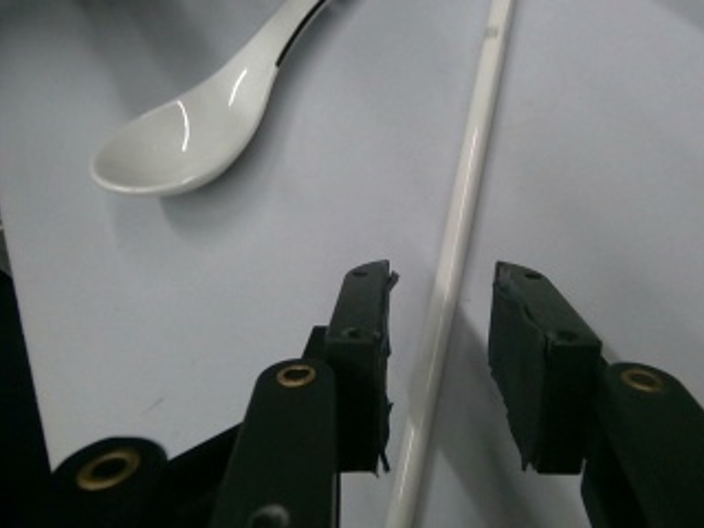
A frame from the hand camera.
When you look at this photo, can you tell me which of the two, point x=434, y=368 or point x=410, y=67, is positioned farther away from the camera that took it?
Point x=410, y=67
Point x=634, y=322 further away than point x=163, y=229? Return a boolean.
False
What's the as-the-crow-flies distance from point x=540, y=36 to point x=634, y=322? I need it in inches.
~4.1 inches
